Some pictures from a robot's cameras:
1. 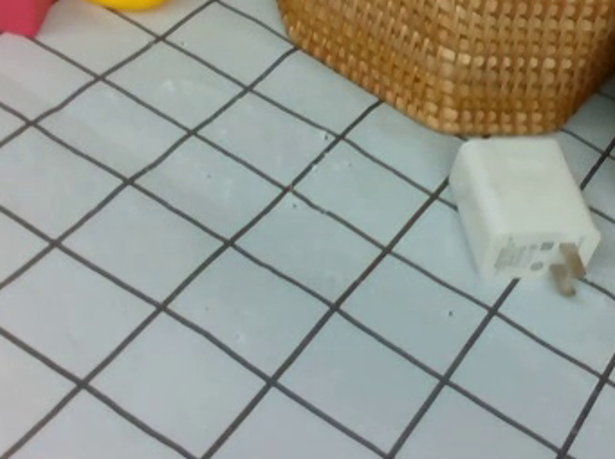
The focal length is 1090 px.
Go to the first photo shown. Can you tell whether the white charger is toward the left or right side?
right
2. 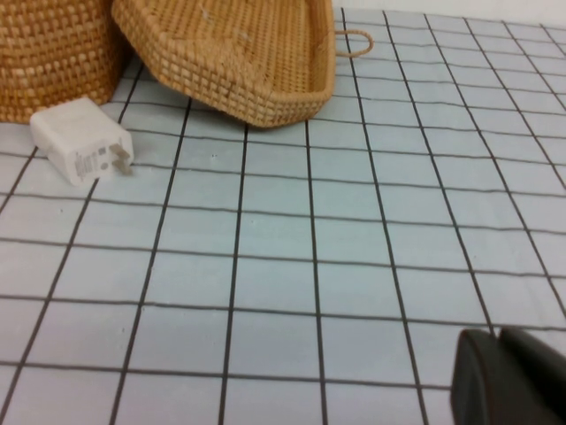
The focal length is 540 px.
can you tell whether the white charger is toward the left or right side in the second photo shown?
left
